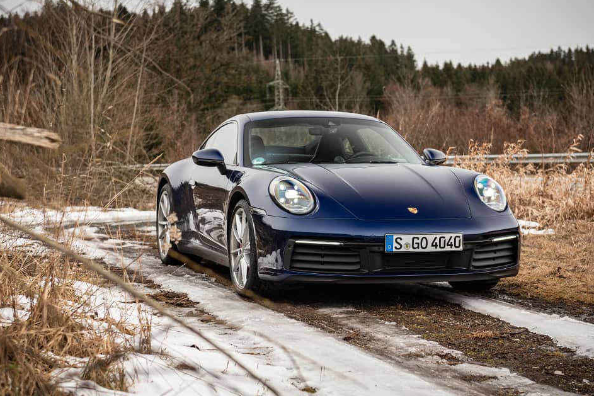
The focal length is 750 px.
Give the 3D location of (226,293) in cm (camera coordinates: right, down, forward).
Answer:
(-53, 72, 571)

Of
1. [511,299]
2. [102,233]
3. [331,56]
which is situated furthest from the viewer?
[331,56]

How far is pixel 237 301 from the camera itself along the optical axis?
17.6 feet

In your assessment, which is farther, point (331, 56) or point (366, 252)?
point (331, 56)

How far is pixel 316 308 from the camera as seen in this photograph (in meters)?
5.11

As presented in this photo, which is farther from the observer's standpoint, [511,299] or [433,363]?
[511,299]

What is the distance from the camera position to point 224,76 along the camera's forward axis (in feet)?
139

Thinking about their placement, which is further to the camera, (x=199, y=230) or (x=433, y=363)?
(x=199, y=230)

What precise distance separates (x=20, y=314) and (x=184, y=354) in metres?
0.78

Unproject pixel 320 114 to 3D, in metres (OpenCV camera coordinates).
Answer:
(0.22, -0.75, 6.79)

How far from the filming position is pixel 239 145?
627 cm

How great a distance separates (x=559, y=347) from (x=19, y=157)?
288 centimetres

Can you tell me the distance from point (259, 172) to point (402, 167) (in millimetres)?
1163

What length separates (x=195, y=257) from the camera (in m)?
7.90

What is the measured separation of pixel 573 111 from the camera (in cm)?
2145

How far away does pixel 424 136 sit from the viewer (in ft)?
46.5

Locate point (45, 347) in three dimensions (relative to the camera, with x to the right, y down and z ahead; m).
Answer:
(-1.04, 0.62, 3.13)

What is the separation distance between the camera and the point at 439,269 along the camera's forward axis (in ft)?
16.7

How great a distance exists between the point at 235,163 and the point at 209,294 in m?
1.15

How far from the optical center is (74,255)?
1694 millimetres

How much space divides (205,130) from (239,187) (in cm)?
3542

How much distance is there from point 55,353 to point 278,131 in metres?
4.16

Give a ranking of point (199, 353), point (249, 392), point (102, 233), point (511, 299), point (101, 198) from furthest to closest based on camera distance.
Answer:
point (101, 198)
point (102, 233)
point (511, 299)
point (199, 353)
point (249, 392)
